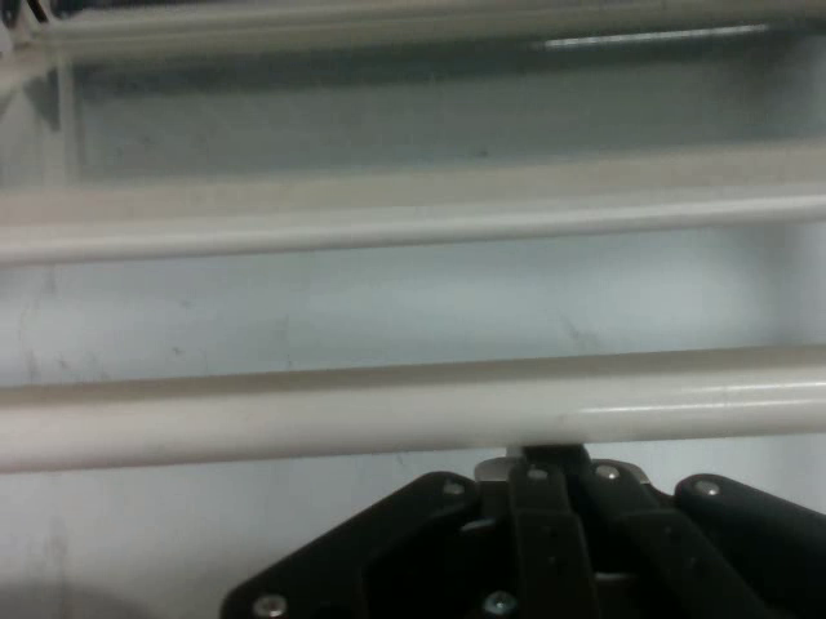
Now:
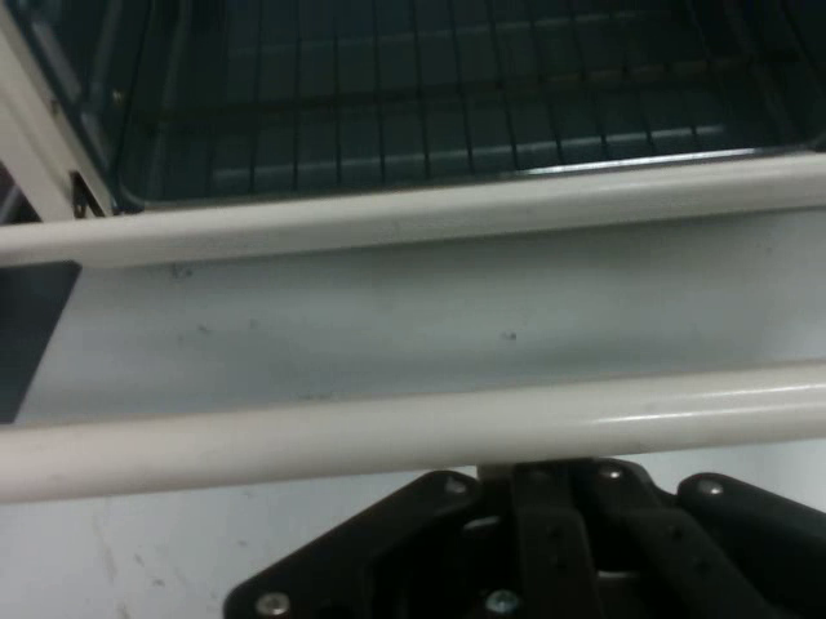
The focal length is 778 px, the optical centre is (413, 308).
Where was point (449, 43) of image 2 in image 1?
out of view
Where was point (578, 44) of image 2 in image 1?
out of view
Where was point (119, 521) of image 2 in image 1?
[35, 319]
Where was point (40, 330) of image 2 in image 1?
out of view
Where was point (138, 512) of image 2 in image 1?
[57, 311]
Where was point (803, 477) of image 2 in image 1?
[781, 289]
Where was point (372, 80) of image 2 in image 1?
out of view
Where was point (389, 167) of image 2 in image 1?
out of view
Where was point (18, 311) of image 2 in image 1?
out of view
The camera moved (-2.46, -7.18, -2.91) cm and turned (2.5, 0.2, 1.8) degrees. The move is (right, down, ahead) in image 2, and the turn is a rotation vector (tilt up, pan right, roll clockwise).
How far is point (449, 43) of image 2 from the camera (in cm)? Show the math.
In image 1: out of view, so can't triangulate
Depth ≈ 50.8 cm
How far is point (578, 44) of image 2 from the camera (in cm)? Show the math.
In image 1: out of view, so can't triangulate
Depth ≈ 49.9 cm
